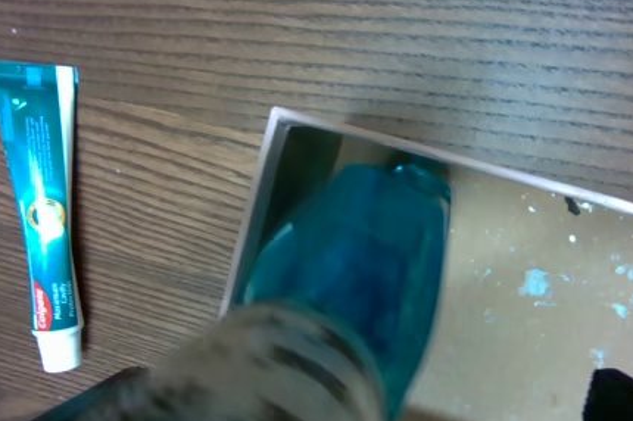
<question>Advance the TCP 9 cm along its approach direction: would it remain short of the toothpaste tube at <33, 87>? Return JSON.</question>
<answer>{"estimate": true}</answer>
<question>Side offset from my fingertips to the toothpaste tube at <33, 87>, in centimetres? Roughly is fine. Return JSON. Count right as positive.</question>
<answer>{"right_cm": -15}</answer>
